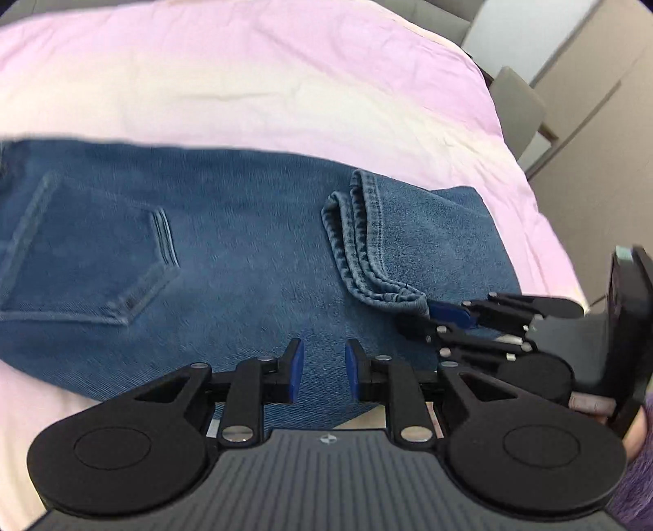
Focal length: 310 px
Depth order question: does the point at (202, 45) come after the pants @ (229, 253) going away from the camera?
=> yes
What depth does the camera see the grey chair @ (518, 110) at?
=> The grey chair @ (518, 110) sits about 93.3 centimeters away.
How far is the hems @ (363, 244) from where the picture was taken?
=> Roughly 26.4 centimeters.
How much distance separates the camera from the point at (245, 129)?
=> Around 29.7 centimeters.
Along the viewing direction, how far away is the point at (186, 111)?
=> Estimated at 27.8 centimeters.
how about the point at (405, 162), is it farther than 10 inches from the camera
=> yes
